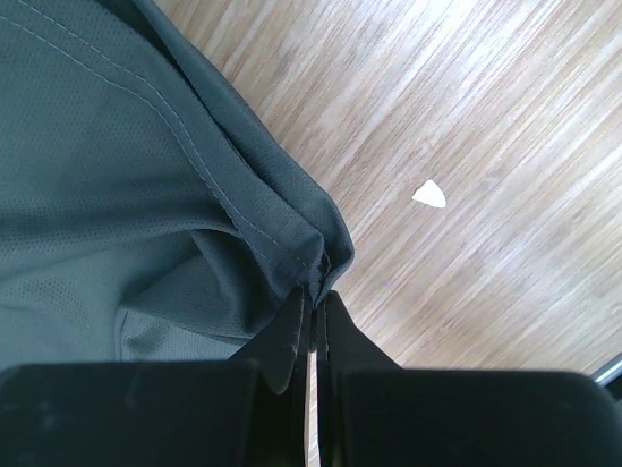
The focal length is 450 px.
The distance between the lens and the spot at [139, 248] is sixteen centimetres.
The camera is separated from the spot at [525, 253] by eighteen centimetres.
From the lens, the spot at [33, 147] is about fourteen centimetres away.
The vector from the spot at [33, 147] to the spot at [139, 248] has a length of four centimetres.
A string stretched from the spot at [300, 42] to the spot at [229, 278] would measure eight centimetres.
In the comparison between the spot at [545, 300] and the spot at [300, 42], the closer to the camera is the spot at [300, 42].
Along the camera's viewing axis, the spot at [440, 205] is seventeen centimetres out.
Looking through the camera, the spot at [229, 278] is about sixteen centimetres away.
